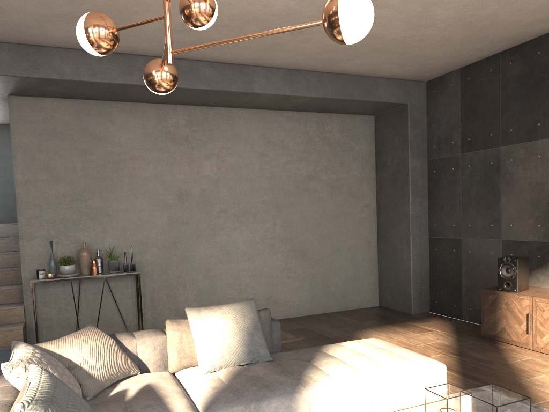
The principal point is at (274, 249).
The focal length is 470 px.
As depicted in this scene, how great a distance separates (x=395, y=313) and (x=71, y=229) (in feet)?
13.9

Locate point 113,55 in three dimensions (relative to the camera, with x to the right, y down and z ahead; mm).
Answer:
(-1589, -1911, 4669)

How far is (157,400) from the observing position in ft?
8.78

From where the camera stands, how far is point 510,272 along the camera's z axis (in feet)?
15.2

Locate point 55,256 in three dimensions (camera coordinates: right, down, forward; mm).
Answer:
(-2421, 80, 5233)

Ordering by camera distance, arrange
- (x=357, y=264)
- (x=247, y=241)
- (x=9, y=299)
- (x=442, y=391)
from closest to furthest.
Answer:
1. (x=442, y=391)
2. (x=9, y=299)
3. (x=247, y=241)
4. (x=357, y=264)

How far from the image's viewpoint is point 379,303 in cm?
695

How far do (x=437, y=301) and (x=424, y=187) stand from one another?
1.52 metres

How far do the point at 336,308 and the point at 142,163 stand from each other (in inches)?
128

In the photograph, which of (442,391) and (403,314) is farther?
(403,314)

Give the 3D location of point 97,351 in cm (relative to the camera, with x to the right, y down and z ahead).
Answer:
(-109, 63, 292)

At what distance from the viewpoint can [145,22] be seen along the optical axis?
6.81ft

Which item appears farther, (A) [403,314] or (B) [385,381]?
(A) [403,314]

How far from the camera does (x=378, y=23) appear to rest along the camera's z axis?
4224mm

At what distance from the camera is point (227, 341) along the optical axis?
10.5ft

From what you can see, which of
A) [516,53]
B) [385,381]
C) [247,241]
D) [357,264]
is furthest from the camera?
[357,264]

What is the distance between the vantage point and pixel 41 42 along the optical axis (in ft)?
14.3

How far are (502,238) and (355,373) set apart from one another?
10.2 feet

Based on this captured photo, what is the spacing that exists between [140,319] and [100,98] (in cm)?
252

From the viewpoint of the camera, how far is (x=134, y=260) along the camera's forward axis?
5.56m

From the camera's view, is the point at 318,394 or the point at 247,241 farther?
the point at 247,241

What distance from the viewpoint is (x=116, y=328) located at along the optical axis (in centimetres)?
552

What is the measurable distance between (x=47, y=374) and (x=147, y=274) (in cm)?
368
